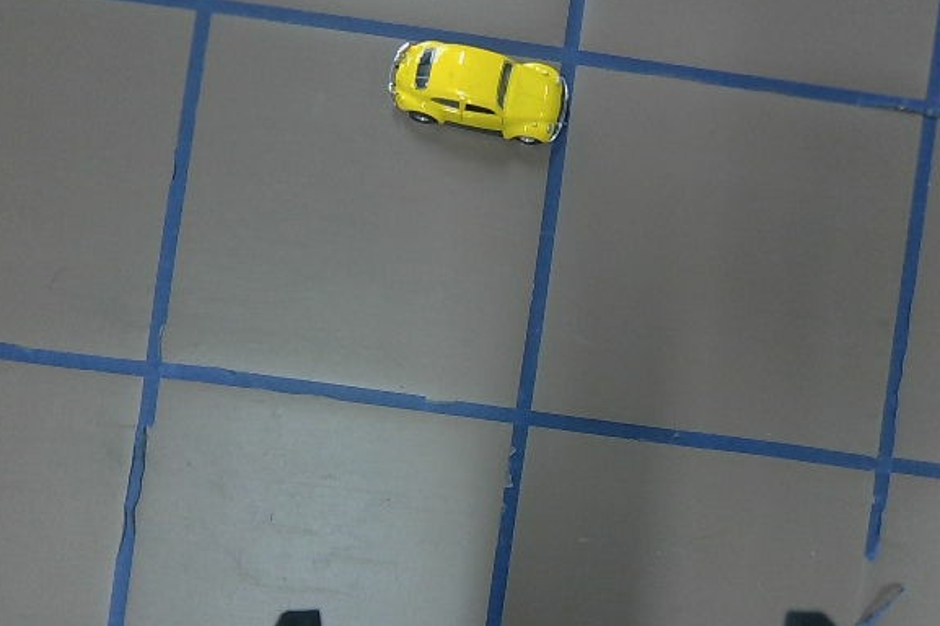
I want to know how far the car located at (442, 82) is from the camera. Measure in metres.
0.456 m
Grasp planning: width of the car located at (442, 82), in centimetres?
4.7 cm
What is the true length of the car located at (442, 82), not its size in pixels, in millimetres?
112 mm
